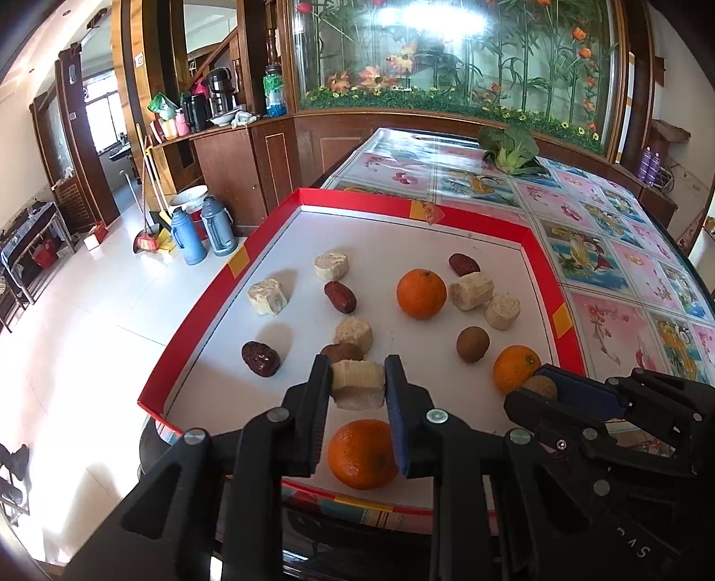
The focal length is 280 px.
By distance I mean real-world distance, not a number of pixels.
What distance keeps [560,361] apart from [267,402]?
0.202 meters

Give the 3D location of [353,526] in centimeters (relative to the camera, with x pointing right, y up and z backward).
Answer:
(-0.2, -12.0, -10.2)

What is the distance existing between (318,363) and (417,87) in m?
1.432

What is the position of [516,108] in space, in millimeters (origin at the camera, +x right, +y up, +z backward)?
(797, 914, -991)

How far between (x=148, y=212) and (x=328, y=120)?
1596mm

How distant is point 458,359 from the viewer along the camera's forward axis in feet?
0.551

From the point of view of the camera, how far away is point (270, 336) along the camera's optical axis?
0.179 meters

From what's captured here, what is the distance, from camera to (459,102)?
1060mm

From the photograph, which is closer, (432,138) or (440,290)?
(440,290)

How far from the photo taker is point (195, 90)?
119.7 cm

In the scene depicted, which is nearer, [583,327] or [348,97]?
[583,327]

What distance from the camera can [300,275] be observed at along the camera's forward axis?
222 mm

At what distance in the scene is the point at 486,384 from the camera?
6.06 inches

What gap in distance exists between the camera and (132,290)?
4.396 feet

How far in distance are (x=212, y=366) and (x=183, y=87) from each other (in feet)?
7.053

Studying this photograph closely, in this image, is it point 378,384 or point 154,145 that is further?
point 154,145

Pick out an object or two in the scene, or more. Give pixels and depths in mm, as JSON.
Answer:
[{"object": "leafy green vegetable", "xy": [511, 150], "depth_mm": 413}, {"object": "pale fruit chunk", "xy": [358, 389], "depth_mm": 107}, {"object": "brown round fruit", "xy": [472, 343], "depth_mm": 156}, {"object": "red-rimmed white tray", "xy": [546, 268], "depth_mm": 205}, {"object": "orange", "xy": [361, 453], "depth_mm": 101}]

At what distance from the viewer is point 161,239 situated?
1642 millimetres
